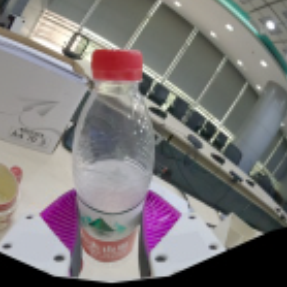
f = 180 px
point-to-point distance the white carton at x=11, y=85–the spot at pixel x=257, y=77 ... 578 cm
line length the spot at pixel x=180, y=35 to the spot at pixel x=203, y=87 ... 174 cm
the white carton at x=11, y=85 observed depth ... 27 cm
the spot at pixel x=203, y=23 distance from the spot at pixel x=242, y=91 ... 295 cm
measured depth of the spot at pixel x=180, y=35 ... 443 cm
